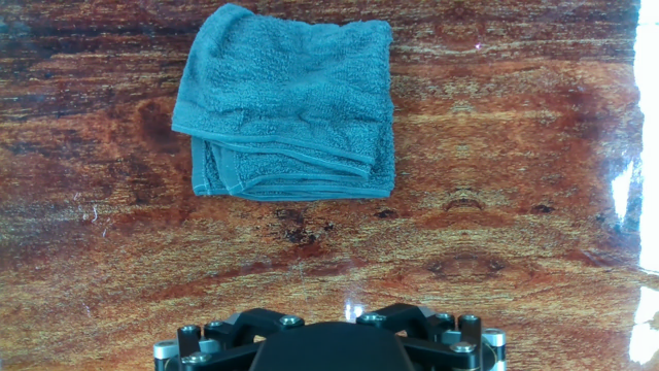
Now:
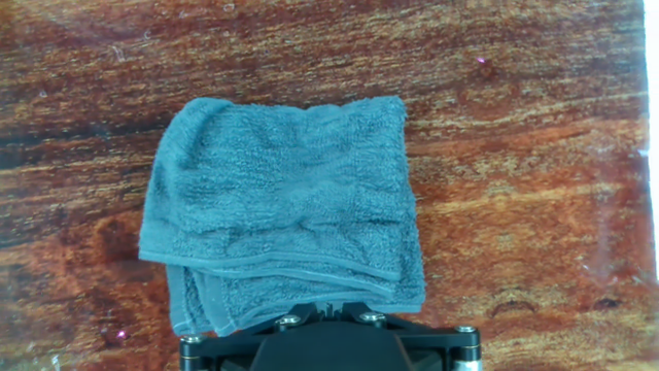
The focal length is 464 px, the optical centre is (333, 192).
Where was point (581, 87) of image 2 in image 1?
[535, 30]
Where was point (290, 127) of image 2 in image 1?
[298, 36]
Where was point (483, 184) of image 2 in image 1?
[449, 103]
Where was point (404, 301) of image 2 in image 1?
[376, 186]
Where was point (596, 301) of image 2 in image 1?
[533, 206]
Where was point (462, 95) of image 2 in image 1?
[439, 28]
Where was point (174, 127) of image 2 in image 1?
[208, 23]
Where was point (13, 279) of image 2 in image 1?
[68, 141]
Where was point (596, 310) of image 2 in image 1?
[533, 214]
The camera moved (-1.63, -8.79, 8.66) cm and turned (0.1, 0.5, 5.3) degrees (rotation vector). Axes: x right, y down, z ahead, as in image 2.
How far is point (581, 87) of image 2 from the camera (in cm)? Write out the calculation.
In image 1: (535, 30)
Lens distortion: small
Corrected for the turn = (535, 30) rotated by (-0.1, -0.5, -5.3) degrees = (514, 14)
Parallax in y = 14 - 87 = -73 px
Pixels from centre = 14 - 192 = -178 px
Depth = (focal length · move down - pixels from centre · move ahead) / parallax = (464 · (-8.79) - (-178) · 8.66) / (-73) = (-4078.56 - (-1541.48)) / (-73) = -2537.08 / (-73) = 34.8 cm
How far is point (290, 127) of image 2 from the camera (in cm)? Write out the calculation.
In image 1: (298, 36)
Lens distortion: small
Corrected for the turn = (298, 36) rotated by (-0.1, -0.5, -5.3) degrees = (280, 41)
Parallax in y = 41 - 127 = -86 px
Pixels from centre = 41 - 192 = -151 px
Depth = (focal length · move down - pixels from centre · move ahead) / parallax = (464 · (-8.79) - (-151) · 8.66) / (-86) = (-4078.56 - (-1307.66)) / (-86) = -2770.9 / (-86) = 32.2 cm
